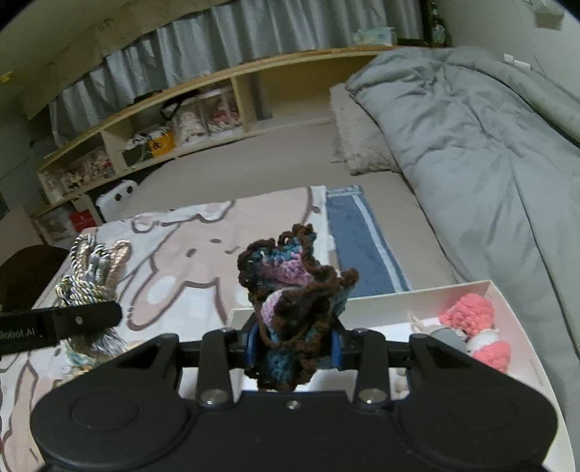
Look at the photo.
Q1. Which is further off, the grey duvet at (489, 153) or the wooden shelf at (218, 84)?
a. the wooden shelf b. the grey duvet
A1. a

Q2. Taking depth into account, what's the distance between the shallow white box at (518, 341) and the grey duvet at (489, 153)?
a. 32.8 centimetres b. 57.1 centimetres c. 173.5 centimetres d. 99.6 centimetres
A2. a

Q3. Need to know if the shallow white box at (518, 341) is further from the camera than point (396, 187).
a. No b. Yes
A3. a

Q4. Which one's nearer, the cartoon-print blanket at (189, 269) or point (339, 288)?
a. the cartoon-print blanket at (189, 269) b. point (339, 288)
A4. b

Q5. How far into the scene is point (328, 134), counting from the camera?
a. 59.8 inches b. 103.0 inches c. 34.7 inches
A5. c

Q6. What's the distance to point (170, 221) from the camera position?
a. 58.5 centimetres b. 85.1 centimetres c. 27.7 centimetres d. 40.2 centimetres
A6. a

